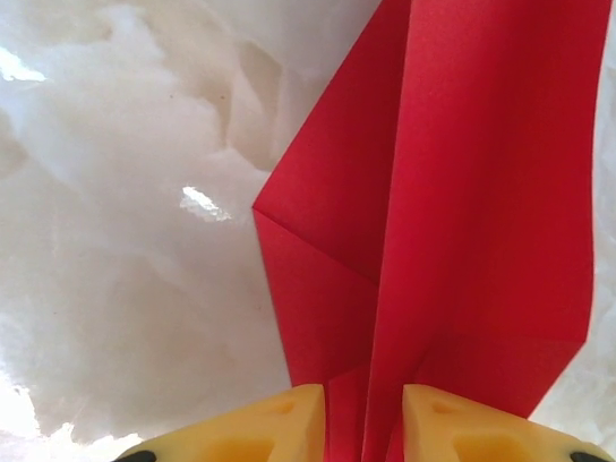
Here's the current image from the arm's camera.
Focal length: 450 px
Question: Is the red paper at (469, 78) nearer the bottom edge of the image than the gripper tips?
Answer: no

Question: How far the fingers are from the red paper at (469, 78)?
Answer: roughly 0.077 m

